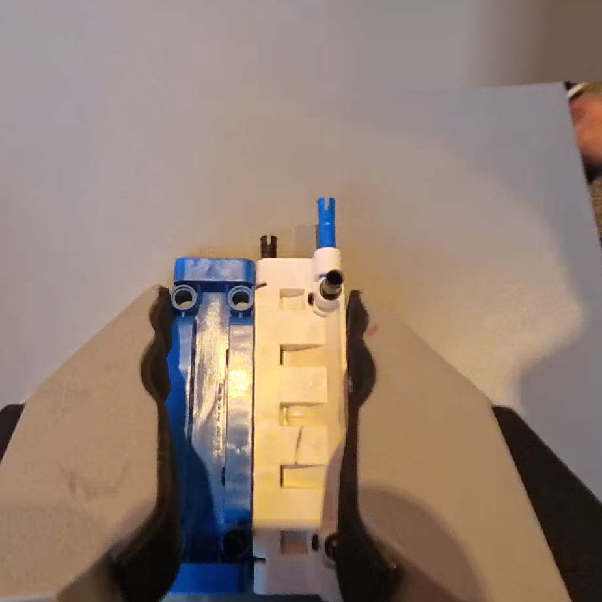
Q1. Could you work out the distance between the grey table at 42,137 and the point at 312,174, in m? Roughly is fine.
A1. ~0.09 metres.

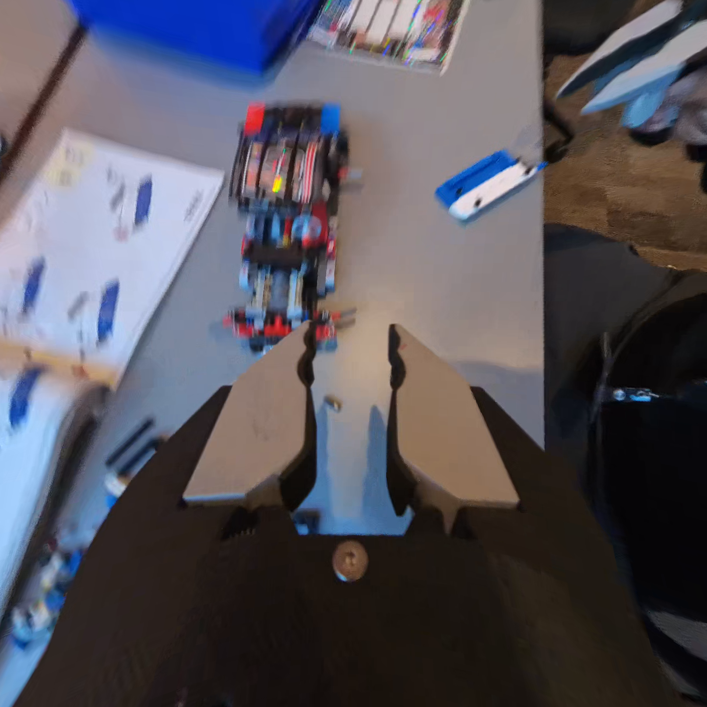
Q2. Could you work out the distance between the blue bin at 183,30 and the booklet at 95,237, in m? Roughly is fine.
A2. ~0.27 metres.

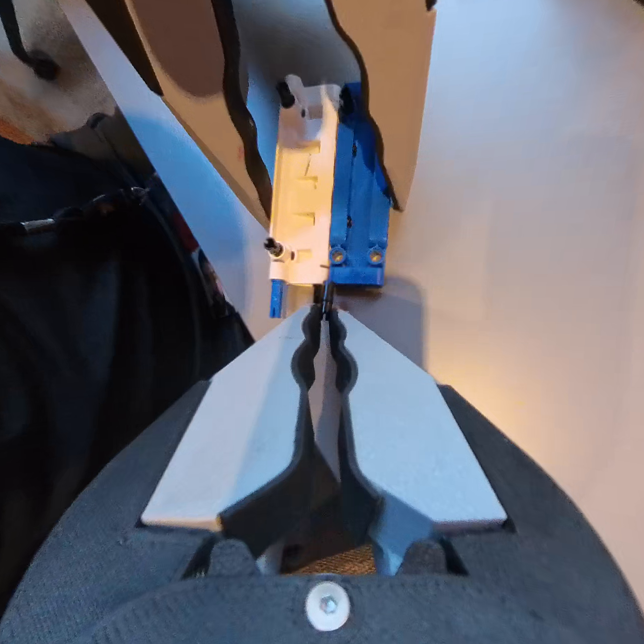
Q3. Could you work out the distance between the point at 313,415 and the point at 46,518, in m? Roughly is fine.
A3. ~0.15 metres.

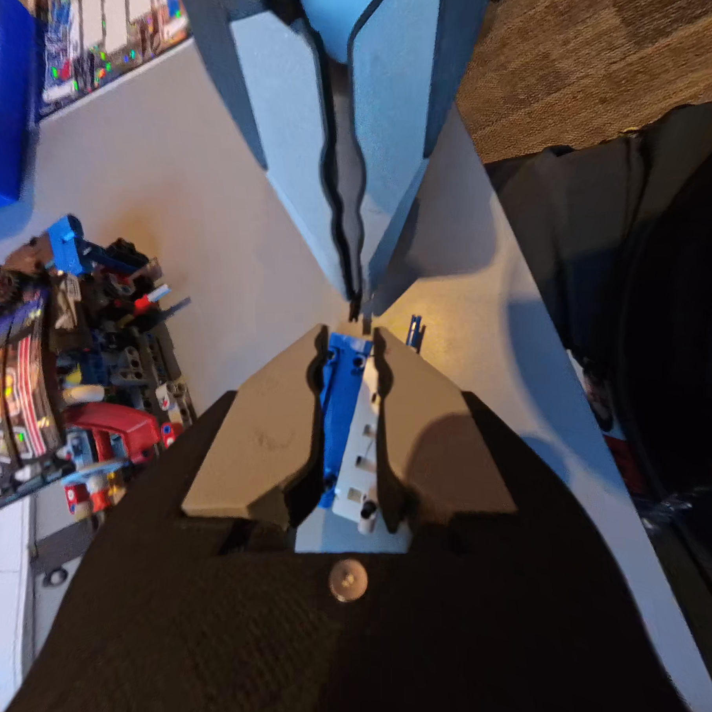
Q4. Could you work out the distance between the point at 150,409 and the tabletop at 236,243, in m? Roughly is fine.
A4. ~0.12 metres.

